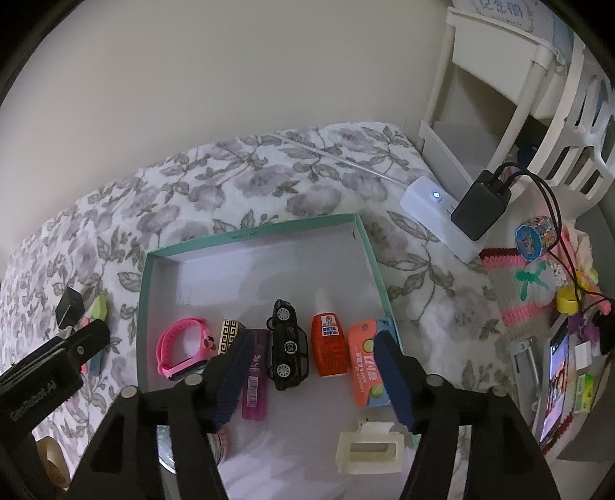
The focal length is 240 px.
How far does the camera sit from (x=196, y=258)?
23.8 centimetres

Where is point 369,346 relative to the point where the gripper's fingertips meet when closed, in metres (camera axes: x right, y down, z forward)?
(0.044, 0.022, 0.045)

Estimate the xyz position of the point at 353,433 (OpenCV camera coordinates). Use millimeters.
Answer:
(32, 125, 149)

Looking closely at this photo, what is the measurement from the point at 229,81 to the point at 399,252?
36.0 cm

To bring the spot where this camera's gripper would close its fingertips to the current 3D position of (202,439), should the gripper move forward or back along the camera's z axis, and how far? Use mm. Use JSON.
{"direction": "back", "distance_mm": 81}

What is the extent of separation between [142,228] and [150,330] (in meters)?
0.159

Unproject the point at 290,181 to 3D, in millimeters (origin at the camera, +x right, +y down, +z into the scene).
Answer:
(-27, -116, 291)

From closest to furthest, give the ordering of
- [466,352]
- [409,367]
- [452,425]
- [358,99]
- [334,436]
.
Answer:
1. [452,425]
2. [409,367]
3. [334,436]
4. [466,352]
5. [358,99]

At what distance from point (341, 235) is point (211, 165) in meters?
0.235

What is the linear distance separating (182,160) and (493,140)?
2.351 feet

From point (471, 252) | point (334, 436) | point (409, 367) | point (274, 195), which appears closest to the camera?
point (409, 367)

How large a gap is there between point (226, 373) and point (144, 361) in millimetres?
164

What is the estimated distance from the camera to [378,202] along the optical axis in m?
0.276

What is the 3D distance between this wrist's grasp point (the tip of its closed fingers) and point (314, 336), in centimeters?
6.1

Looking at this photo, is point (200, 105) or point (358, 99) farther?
point (358, 99)

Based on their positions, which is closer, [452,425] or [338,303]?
[452,425]

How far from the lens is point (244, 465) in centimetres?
14.9

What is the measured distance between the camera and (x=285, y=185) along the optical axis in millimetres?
288

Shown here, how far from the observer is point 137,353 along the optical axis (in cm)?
16.5

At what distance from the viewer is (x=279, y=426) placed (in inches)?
6.62

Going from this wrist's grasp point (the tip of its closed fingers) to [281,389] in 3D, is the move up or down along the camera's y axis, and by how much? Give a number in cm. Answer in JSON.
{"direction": "down", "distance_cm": 5.3}

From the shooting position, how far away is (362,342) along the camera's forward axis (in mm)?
178

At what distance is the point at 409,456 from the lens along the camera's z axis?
0.149 meters

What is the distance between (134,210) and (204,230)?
0.155 metres

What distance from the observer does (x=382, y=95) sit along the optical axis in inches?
12.88

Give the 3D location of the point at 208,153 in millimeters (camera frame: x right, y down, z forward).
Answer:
(-170, -195, 330)
